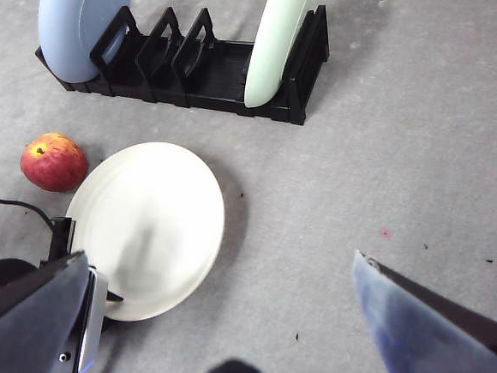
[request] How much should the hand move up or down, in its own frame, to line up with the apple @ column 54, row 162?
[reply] down: 7.2 cm
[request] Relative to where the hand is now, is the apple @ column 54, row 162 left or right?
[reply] left
